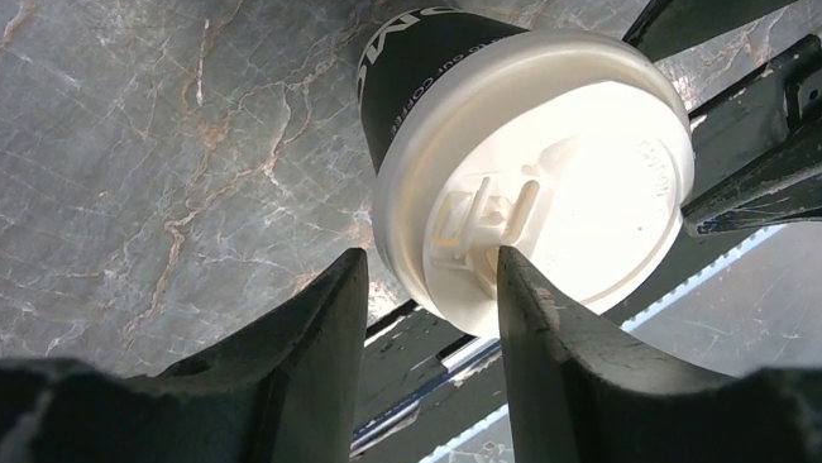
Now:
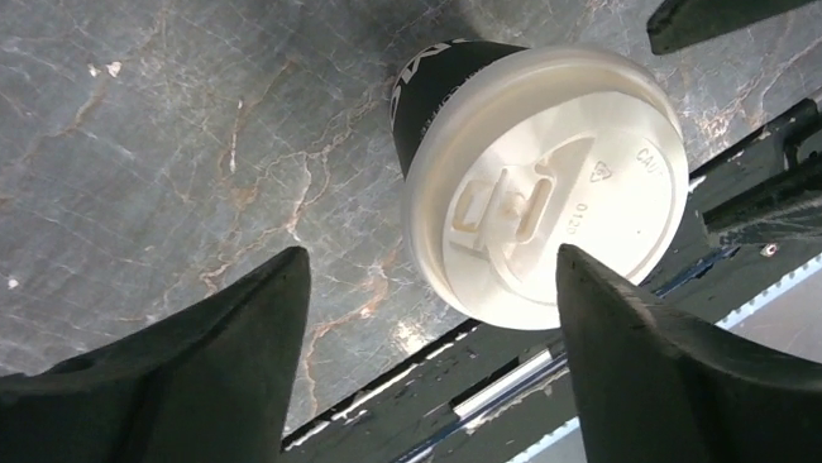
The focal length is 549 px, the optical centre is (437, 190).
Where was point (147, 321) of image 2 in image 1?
[106, 278]
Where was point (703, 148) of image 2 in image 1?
[706, 85]
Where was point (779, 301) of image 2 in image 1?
[765, 245]
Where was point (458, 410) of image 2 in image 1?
[446, 362]
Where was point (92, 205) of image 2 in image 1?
[32, 143]
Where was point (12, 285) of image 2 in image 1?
out of view
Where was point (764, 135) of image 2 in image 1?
[766, 73]
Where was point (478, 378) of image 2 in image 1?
hidden
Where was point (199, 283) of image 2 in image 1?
[164, 234]
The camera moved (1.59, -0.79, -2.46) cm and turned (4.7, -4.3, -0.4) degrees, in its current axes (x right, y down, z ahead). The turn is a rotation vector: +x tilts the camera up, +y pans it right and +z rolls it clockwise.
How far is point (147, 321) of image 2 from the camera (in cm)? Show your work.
Match in image 1: (106, 278)
Lens distortion: small
Corrected for the turn = (106, 278) rotated by (-4.7, 4.3, 0.4) degrees = (154, 318)
Shift in x = 154 - 147 = 7 px, too small to triangulate
Estimated depth ≈ 26.5 cm
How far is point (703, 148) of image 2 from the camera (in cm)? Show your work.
Match in image 1: (706, 85)
Lens distortion: small
Corrected for the turn = (706, 85) rotated by (-4.7, 4.3, 0.4) degrees = (756, 130)
Shift in x = 756 - 703 = 53 px
Pixels from centre = 756 - 437 = 319 px
Depth = (focal length · move right - pixels from centre · move ahead) / shift = (549 · 1.59 - 319 · (-2.46)) / 53 = (872.91 - (-784.74)) / 53 = 1657.65 / 53 = 31.3 cm
